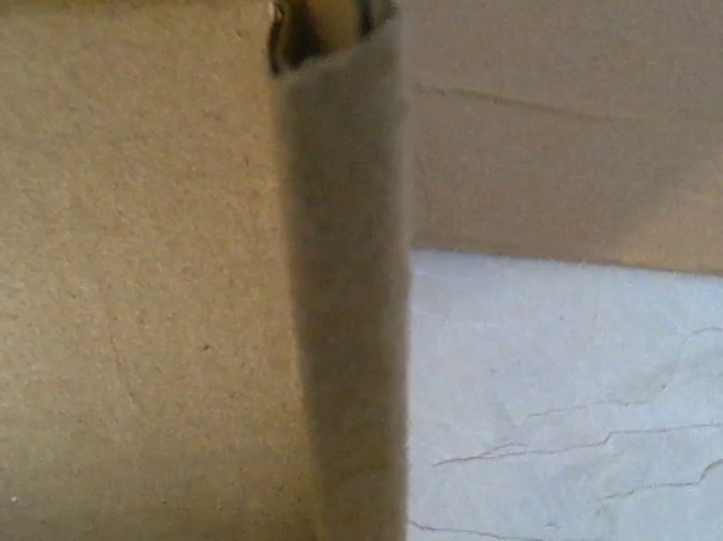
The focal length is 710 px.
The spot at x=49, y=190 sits 129 mm from the camera.
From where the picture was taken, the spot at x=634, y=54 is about 174 mm away.
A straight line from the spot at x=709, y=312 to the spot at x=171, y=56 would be 153 mm long.
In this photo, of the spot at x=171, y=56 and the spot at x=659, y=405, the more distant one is the spot at x=659, y=405.
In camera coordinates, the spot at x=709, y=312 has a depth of 193 mm.
